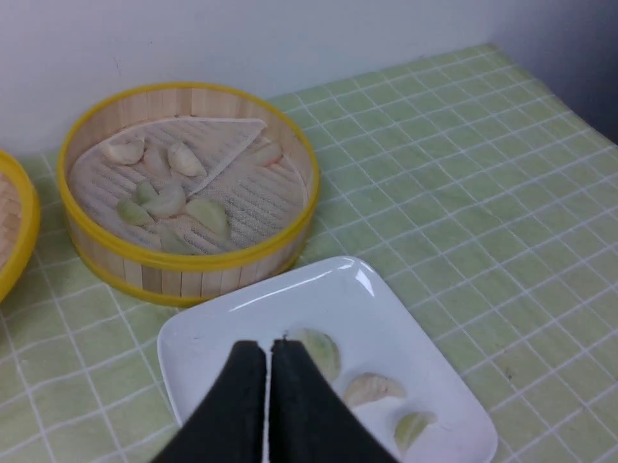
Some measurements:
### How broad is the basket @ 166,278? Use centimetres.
It's about 25.8 centimeters across.

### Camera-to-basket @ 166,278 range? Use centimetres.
It's 52.1 centimeters away.

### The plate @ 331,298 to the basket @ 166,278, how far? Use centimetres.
It's about 16.4 centimeters.

